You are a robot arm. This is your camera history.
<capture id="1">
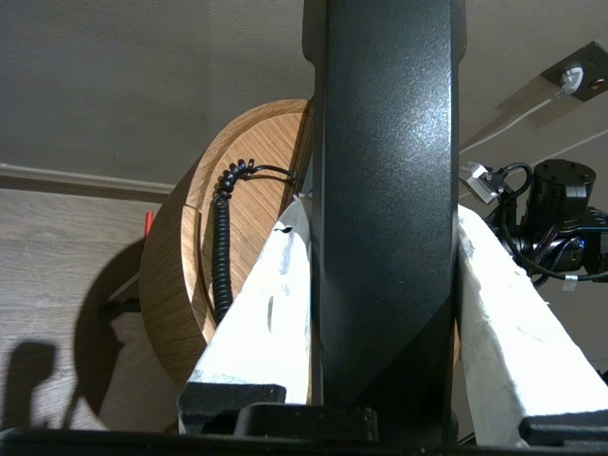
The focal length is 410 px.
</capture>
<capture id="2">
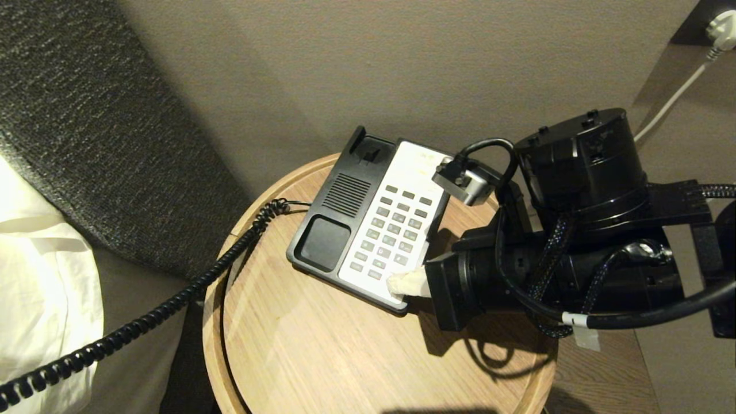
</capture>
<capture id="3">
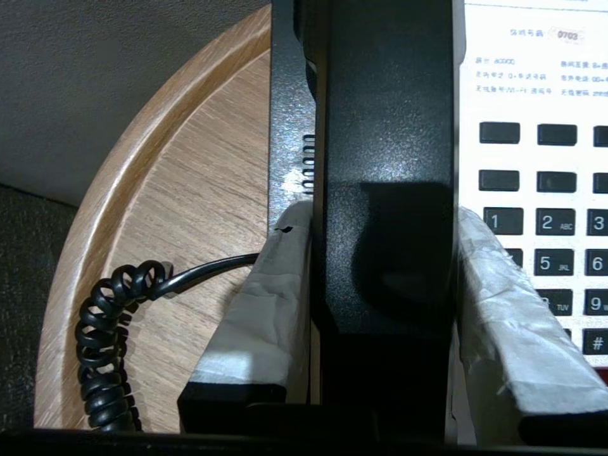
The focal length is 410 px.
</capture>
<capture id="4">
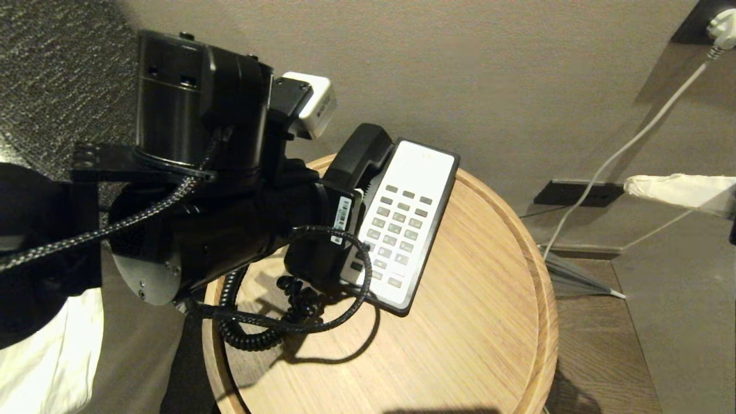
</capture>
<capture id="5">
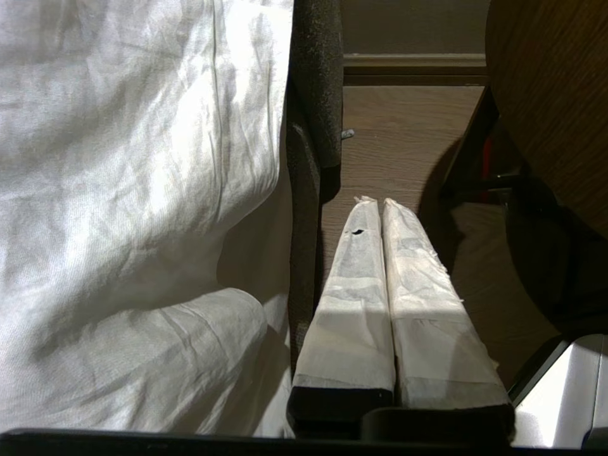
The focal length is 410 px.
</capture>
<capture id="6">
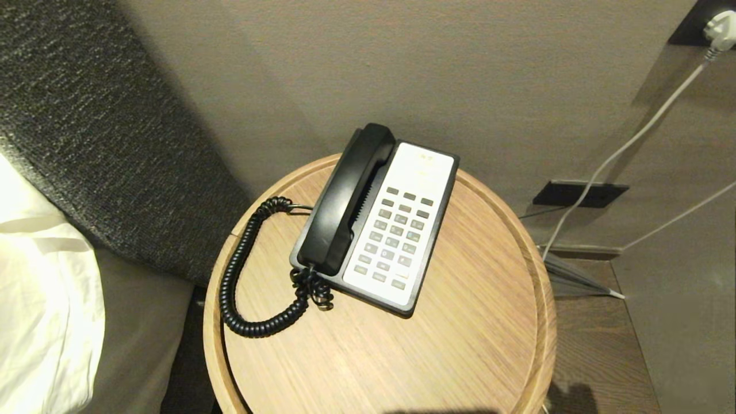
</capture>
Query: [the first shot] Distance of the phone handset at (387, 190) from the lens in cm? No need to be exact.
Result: 9 centimetres
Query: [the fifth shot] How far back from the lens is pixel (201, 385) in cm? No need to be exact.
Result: 18 centimetres
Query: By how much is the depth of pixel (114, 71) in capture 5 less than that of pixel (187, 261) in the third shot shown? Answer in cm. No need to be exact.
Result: 4 centimetres
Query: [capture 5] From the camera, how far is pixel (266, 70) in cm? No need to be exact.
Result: 20 centimetres
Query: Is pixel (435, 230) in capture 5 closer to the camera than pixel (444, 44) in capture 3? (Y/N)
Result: N
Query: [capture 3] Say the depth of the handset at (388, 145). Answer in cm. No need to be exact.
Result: 9 centimetres
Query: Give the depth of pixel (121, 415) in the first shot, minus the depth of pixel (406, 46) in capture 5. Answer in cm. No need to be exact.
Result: 11 centimetres
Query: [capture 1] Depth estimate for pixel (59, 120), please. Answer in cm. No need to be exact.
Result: 65 centimetres
